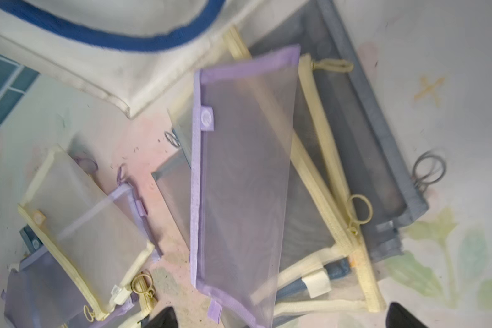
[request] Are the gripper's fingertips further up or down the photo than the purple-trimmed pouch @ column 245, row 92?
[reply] The gripper's fingertips are further down in the photo.
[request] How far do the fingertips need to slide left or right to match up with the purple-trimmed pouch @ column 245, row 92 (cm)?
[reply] 3.2 centimetres left or so.
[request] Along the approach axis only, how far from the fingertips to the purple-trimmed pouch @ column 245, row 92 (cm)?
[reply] Around 16.6 centimetres forward.
